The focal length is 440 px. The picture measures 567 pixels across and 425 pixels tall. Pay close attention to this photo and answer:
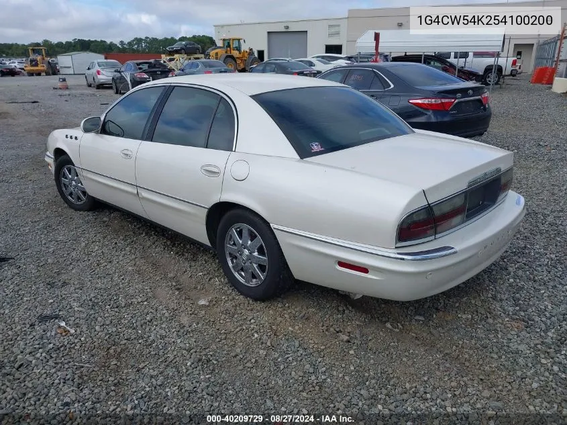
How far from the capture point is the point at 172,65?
2667 cm

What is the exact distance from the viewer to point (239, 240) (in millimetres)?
3139

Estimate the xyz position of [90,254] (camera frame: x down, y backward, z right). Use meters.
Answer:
(0.38, -4.02, -1.77)

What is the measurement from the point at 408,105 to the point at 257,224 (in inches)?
177

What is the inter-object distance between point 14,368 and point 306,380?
1.70 m

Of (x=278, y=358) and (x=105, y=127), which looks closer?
(x=278, y=358)

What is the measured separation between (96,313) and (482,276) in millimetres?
2891

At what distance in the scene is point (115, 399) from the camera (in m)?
2.36

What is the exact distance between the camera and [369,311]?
306cm

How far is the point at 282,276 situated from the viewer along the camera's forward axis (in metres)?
2.96

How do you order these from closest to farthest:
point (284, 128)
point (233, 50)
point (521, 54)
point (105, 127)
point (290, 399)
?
point (290, 399) → point (284, 128) → point (105, 127) → point (233, 50) → point (521, 54)

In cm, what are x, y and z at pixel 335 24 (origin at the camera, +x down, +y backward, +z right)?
(-1893, -4428, 527)

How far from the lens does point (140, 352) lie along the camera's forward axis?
271 cm

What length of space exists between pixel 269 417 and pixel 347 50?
45466 millimetres

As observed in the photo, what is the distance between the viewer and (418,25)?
28031 mm

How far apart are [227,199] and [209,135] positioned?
0.60 meters

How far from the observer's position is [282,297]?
3.27 meters

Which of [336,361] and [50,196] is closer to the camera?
[336,361]

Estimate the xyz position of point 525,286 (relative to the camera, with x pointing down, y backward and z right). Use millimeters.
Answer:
(553, -3293, 1815)

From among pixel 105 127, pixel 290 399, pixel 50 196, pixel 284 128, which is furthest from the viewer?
pixel 50 196

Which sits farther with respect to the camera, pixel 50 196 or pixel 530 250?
pixel 50 196

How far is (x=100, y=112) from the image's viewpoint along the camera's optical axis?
14.0 m

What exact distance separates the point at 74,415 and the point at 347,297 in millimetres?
1869
